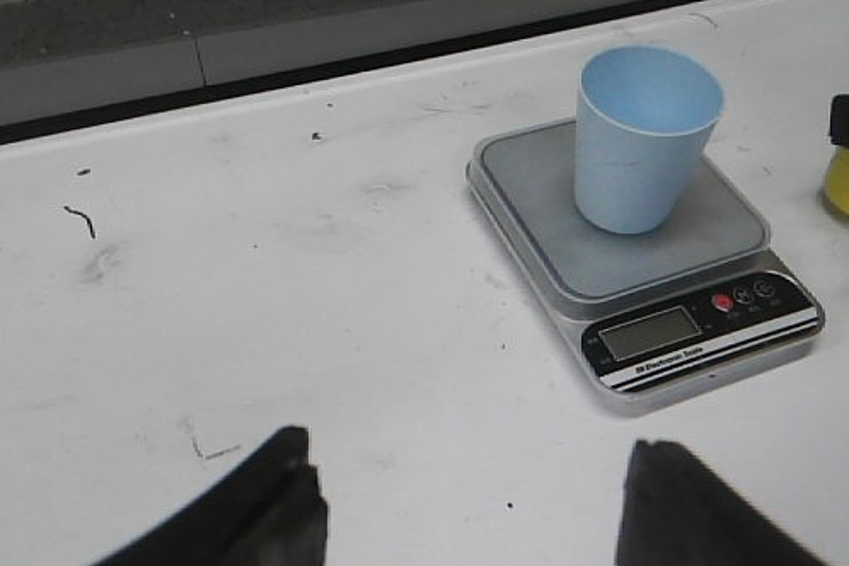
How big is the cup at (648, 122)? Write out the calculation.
Physical size: about 10.0 cm
Endpoints: (644, 230), (652, 46)
Apparent size = sqrt((652 - 644)^2 + (230 - 46)^2) = 184 px
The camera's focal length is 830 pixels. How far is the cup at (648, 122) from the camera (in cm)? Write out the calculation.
Distance from the camera = focal length * physical size / apparent size = 830 * 10.0 / 184 = 45.1 cm
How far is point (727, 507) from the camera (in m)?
0.09
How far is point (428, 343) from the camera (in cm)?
46.6
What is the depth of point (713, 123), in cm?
41.3
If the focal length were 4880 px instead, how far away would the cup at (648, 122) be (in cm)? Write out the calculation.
Distance from the camera = focal length * physical size / apparent size = 4880 * 10.0 / 184 = 265.2 cm
